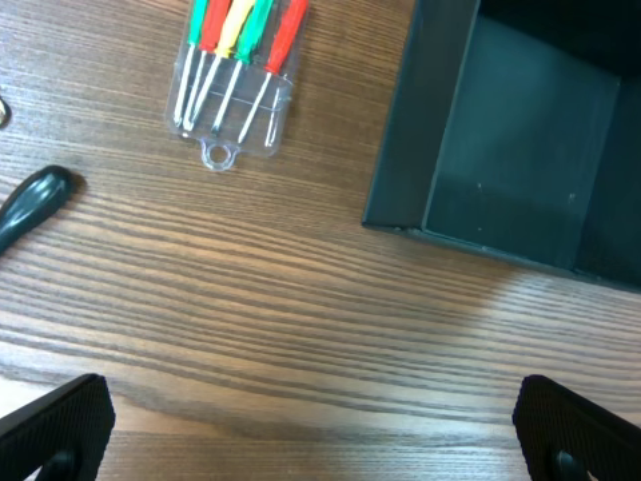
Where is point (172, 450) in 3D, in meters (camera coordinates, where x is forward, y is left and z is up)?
(0.292, 0.101, -0.143)

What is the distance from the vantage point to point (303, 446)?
1.045 feet

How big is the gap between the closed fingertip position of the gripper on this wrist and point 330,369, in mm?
231

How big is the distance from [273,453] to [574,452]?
0.276 meters

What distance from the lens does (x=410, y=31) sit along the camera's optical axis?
1.016 ft

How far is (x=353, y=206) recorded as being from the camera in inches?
12.26

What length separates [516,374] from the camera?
1.196 feet

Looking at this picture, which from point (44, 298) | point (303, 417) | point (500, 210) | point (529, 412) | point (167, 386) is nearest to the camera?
point (529, 412)

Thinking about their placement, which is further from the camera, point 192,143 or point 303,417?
point 303,417

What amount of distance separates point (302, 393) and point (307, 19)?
26.1 cm

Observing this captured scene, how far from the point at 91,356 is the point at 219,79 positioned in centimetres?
19.3

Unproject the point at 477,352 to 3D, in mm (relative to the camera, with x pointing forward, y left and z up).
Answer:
(352, -127, -90)

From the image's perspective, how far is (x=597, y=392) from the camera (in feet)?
1.283

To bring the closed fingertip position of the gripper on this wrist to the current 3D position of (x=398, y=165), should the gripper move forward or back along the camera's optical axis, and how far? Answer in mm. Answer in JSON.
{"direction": "forward", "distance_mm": 186}

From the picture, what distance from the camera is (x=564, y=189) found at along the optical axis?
0.359 meters

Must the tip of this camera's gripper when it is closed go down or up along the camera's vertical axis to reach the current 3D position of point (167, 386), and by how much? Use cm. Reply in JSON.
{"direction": "down", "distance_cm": 6.4}

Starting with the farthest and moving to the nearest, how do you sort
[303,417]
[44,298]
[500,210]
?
1. [500,210]
2. [303,417]
3. [44,298]

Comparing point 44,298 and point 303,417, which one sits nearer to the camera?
point 44,298

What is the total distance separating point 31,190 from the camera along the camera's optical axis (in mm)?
240

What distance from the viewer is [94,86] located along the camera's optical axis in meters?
0.260

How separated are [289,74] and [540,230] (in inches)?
9.30

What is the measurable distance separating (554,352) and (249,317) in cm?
26.6

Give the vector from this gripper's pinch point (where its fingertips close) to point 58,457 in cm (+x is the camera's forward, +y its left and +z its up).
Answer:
(-1.8, 4.6, -0.5)

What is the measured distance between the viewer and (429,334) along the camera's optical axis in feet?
1.109

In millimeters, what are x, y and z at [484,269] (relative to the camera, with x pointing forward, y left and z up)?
(346, -130, -23)

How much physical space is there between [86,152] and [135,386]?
15.2 cm

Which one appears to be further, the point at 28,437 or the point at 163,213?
the point at 163,213
